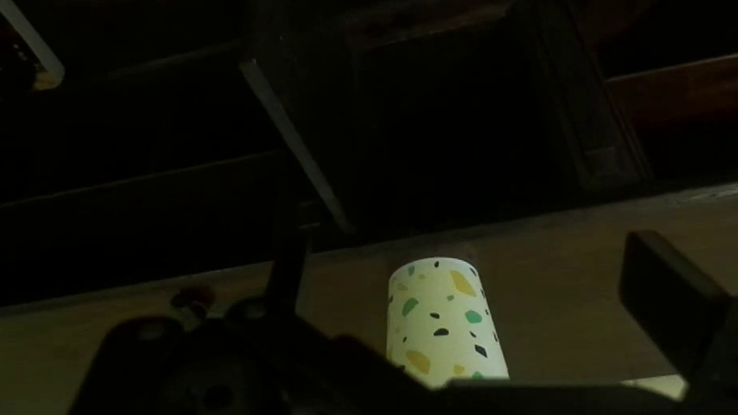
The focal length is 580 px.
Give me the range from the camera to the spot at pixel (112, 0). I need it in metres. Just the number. 0.510
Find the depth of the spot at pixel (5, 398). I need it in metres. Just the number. 0.525
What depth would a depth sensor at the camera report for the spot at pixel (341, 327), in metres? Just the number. 0.437
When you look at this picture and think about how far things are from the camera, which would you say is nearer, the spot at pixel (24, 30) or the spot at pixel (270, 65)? spot at pixel (270, 65)
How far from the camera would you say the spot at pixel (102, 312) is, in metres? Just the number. 0.405
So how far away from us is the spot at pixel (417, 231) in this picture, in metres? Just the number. 0.363
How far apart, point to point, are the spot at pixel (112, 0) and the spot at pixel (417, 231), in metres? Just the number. 0.359
